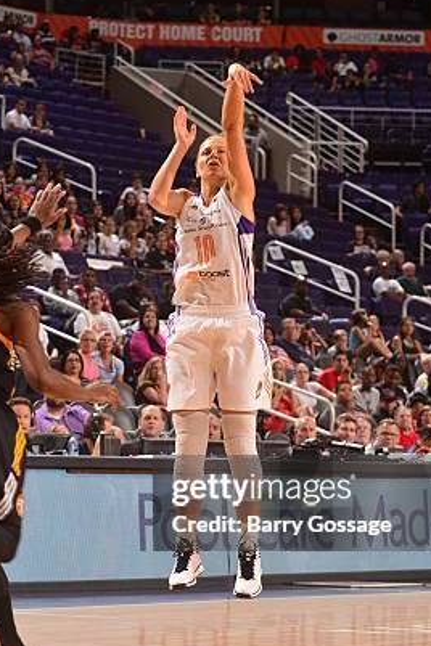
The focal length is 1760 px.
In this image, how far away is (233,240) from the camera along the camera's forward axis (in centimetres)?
955

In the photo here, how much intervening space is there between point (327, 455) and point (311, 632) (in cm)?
487

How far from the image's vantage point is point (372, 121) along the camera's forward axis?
37.0 meters

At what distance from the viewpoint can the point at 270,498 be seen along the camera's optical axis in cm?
1382

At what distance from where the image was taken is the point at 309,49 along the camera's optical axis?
1639 inches

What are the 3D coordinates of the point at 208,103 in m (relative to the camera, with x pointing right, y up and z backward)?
(-0.15, 4.56, -36.61)

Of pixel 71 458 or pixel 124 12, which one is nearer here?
pixel 71 458

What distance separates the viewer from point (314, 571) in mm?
14094

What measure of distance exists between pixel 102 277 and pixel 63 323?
2682 millimetres

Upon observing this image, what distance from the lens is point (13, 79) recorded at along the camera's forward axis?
30.5m

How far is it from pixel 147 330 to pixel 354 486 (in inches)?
162

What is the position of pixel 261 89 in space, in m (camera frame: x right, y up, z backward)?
(0.96, 4.89, -36.82)

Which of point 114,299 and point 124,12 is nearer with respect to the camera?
point 114,299

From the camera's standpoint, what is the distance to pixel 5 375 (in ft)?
23.0

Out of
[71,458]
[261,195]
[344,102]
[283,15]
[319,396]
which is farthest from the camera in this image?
[283,15]

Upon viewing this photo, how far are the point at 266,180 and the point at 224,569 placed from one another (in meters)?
18.6

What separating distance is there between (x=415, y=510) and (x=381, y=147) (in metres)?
21.1

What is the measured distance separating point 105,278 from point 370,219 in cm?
1149

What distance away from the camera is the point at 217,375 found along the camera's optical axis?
962 cm

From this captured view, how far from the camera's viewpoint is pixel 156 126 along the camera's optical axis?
34546mm

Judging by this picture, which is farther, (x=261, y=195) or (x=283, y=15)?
(x=283, y=15)

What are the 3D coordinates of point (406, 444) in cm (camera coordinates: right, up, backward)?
(185, -118, -1701)

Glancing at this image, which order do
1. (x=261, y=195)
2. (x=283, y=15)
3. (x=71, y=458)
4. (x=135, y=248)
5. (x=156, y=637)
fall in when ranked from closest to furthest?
(x=156, y=637) → (x=71, y=458) → (x=135, y=248) → (x=261, y=195) → (x=283, y=15)
